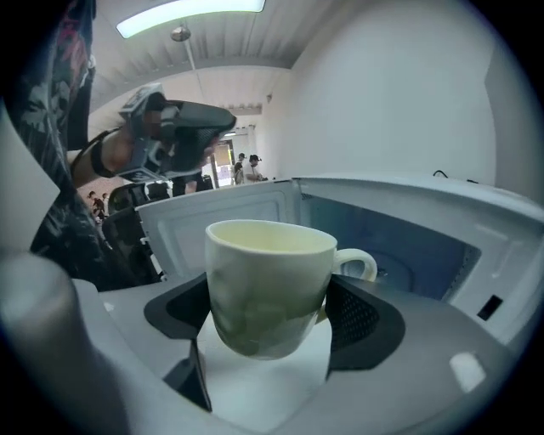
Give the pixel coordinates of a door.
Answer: (223,210)
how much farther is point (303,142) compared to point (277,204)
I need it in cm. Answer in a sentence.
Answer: Seen from the camera, point (303,142) lies further off than point (277,204) by about 135 centimetres.
